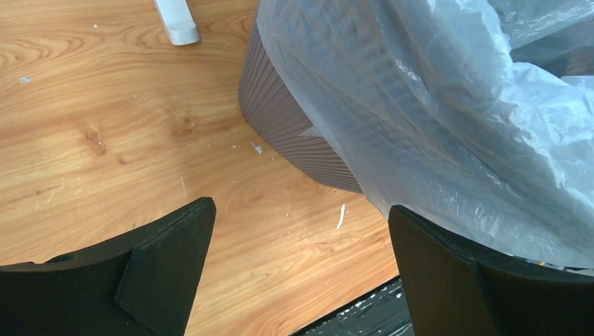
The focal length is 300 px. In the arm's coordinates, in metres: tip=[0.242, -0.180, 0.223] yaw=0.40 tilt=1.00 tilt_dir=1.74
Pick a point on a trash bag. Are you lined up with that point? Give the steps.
Trash bag: pixel (457, 127)
Where the gripper would land if lowered vertically: (241, 200)
Error right in the image ≈ 0.025 m
Error up in the image ≈ 0.028 m
Image right, in the arm's axes = (cos(yaw), sin(yaw)) = (cos(0.40), sin(0.40)) = (0.921, 0.389)
Image up, in the arm's axes = (-sin(yaw), cos(yaw)) = (-0.389, 0.921)
Move = error right × image right + error up × image up = 0.025 × (0.921, 0.389) + 0.028 × (-0.389, 0.921) = (0.012, 0.036) m
Goal = tip + move = (0.242, -0.180) + (0.012, 0.036) = (0.254, -0.144) m
Length of the move = √(0.012² + 0.036²) = 0.038 m
Lined up (within 0.02 m)? 0.038 ≥ 0.02, so no
